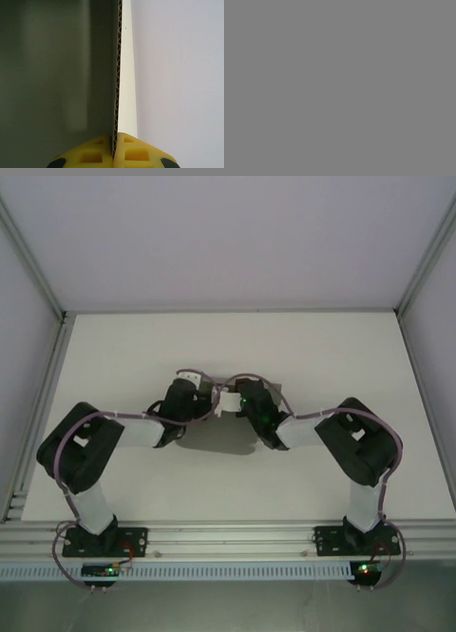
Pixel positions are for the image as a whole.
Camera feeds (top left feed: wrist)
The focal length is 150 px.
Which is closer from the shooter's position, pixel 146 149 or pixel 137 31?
pixel 146 149

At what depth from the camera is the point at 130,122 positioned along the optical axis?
399mm

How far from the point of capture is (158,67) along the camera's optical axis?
42.9cm

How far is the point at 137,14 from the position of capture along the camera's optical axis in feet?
1.40

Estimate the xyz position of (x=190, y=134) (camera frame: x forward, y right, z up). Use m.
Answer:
(0.410, 0.213, -0.136)

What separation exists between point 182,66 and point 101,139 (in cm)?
38.3

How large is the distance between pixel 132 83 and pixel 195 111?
0.596ft

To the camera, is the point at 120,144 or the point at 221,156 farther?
the point at 221,156

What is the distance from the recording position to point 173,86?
418mm

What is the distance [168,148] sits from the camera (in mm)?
438

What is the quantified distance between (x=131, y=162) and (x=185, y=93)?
0.40 metres

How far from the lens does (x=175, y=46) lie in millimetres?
404

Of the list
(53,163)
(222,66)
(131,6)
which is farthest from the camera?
(131,6)

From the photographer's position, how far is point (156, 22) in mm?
414

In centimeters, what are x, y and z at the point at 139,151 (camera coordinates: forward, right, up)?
(7.1, 1.3, -3.2)

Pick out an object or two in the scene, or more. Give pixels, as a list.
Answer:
- box wall (118, 68)

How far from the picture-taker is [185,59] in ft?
1.31

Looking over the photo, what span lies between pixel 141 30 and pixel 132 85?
0.520 feet
